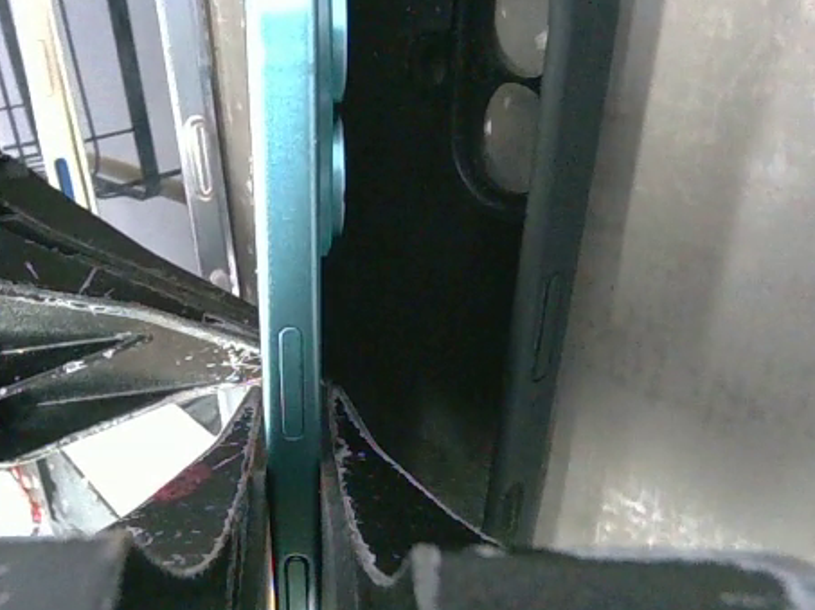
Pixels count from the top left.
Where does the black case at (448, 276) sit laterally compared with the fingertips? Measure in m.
0.027 metres right
